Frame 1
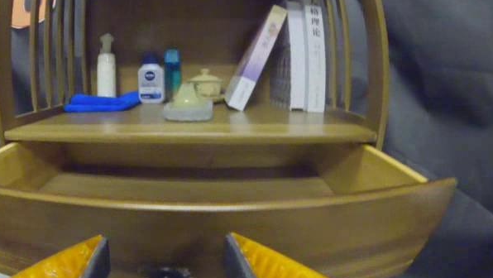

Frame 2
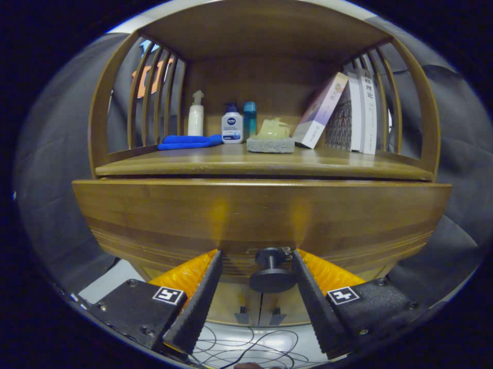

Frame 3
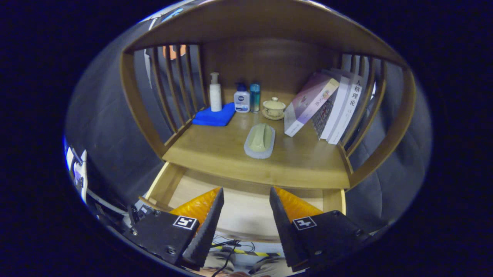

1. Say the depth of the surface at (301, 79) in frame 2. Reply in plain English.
383 mm from the camera.
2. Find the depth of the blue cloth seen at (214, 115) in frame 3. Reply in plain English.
The blue cloth seen at (214, 115) in frame 3 sits about 415 mm away.
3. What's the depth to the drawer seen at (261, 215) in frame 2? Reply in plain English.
Depth: 136 mm.
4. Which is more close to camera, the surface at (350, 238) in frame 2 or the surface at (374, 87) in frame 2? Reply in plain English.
The surface at (350, 238) in frame 2.
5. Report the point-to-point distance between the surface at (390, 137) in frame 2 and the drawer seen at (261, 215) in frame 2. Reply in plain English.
roughly 336 mm
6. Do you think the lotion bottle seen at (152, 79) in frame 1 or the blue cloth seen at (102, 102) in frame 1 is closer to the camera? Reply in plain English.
The blue cloth is nearer the lens.
